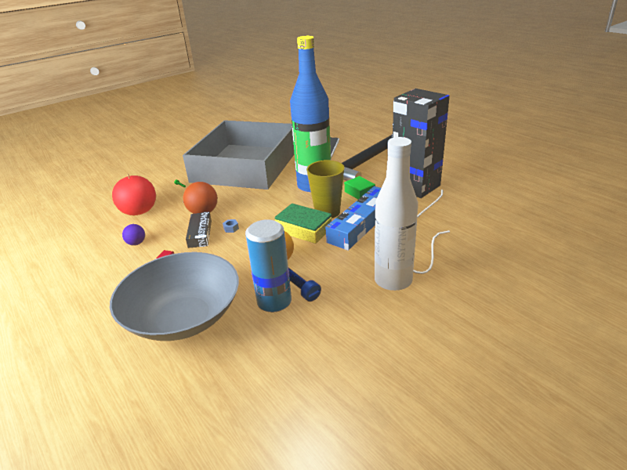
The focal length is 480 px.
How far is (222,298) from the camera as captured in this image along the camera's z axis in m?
0.720

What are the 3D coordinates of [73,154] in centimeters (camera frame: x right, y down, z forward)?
(-63.0, -21.1, 126.0)

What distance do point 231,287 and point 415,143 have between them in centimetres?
45.3

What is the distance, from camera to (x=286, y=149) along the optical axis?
1120mm

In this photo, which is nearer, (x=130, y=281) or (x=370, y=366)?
(x=370, y=366)

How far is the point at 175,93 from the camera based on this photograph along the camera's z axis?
5.462ft

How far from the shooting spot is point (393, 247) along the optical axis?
694 mm

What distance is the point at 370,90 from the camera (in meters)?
1.570

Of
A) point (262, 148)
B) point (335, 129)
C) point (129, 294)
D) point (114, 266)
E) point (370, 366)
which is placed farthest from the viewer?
point (335, 129)

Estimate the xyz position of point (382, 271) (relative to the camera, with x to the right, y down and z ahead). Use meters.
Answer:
(0.104, 0.055, 0.728)

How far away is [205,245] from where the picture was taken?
2.841 feet

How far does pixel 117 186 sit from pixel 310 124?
393 millimetres

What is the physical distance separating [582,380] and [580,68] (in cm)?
142.0

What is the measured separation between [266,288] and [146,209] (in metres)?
0.402

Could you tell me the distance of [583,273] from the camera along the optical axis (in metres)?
0.745

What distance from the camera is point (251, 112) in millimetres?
1457

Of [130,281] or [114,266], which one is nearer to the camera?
[130,281]

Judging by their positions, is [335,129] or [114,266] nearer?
[114,266]

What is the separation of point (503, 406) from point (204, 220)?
0.592 m

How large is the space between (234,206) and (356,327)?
422 mm

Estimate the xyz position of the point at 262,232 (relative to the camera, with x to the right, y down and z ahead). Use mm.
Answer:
(-69, -4, 649)

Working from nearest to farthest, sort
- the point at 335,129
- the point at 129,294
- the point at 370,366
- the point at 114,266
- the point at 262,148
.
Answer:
1. the point at 370,366
2. the point at 129,294
3. the point at 114,266
4. the point at 262,148
5. the point at 335,129

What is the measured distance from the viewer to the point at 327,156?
0.985 meters
